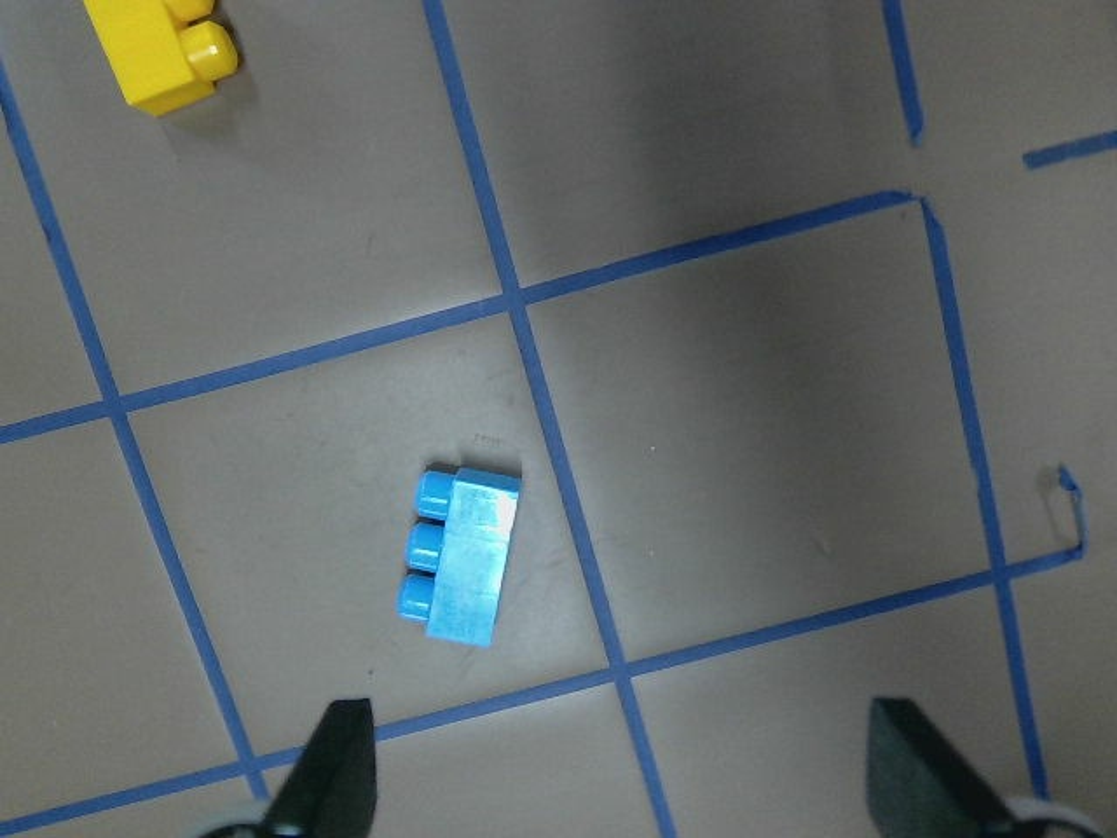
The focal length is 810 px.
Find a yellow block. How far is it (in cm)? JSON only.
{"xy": [168, 60], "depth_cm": 39.4}
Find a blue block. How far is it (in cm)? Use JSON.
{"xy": [459, 554], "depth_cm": 45.1}
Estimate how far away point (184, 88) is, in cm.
40.3
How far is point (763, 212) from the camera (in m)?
0.45
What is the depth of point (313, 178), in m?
0.43
